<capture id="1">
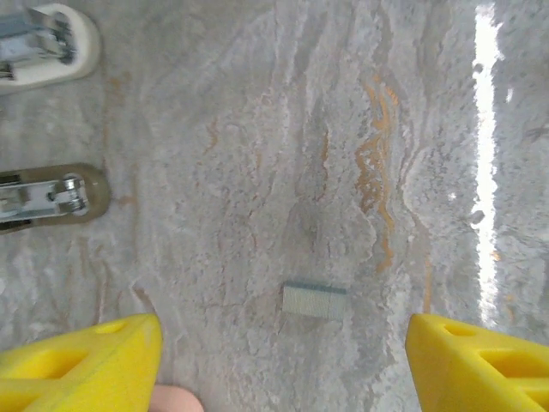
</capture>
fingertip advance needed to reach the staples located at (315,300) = 0.044 m
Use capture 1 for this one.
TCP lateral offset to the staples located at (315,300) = right: 0.014 m
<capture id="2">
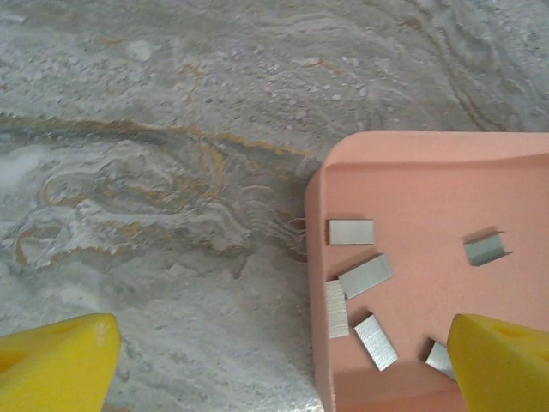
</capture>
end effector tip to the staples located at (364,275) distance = 0.082 m
